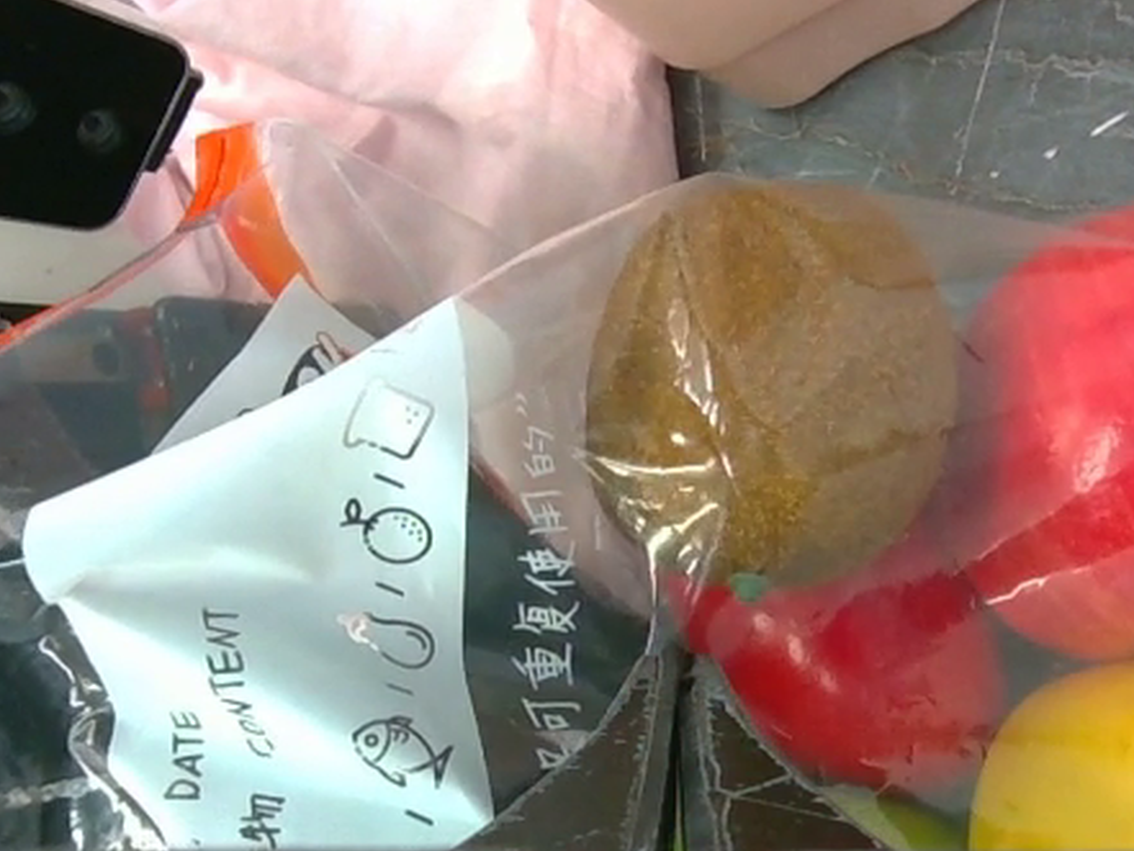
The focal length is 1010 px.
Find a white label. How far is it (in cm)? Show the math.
Pixel: (258, 582)
Edges: (47, 599), (460, 575)
Apparent size = √((460 - 47)² + (599 - 575)²) = 414 px
True size ≈ 5.1 cm
Depth = focal length · true size / apparent size = 1010 · 5.1 / 414 = 12.4 cm
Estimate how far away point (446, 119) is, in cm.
26.3
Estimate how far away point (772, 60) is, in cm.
22.8
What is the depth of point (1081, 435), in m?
0.15
